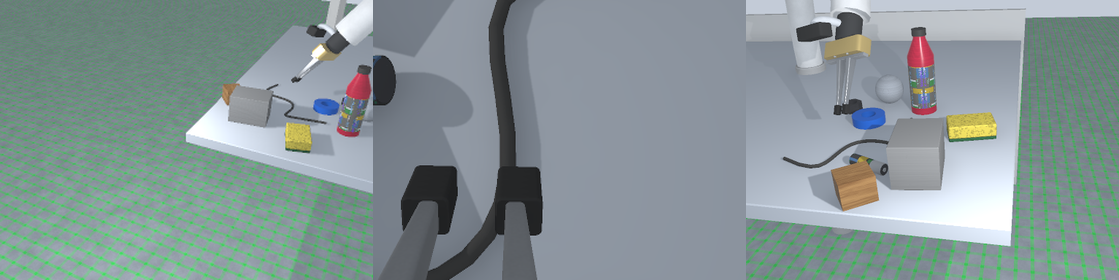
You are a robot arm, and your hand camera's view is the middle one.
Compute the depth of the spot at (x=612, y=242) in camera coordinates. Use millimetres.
189
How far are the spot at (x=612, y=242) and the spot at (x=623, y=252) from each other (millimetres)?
5
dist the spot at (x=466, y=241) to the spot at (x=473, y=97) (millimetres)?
58
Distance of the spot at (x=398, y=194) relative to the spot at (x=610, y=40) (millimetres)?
107
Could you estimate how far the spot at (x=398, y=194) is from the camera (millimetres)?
206
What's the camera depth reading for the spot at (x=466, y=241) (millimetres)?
198
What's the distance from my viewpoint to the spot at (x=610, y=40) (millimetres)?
202
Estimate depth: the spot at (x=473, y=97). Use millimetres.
208
